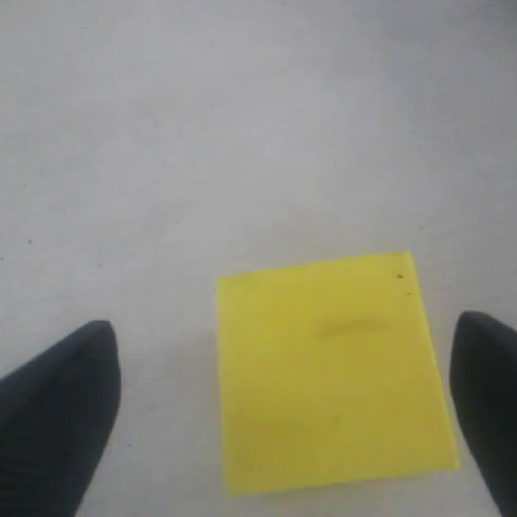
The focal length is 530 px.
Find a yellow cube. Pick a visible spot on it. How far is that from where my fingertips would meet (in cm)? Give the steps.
Where the fingertips would meet: at (292, 375), depth ≈ 12.0 cm
Yellow cube: at (332, 392), depth ≈ 14.6 cm
Forward = object depth - fingertip depth = 14.6 - 12.0 = 2.6 cm
Right of the fingertips ≈ 1.1 cm
Down from the fingertips ≈ 1.2 cm
Straight-line distance = √(forward² + right² + down²) = √(2.6² + 1.1² + 1.2²) = 3.1 cm
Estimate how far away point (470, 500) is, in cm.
18.2
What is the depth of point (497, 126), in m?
0.250
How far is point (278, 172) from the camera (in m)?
0.252
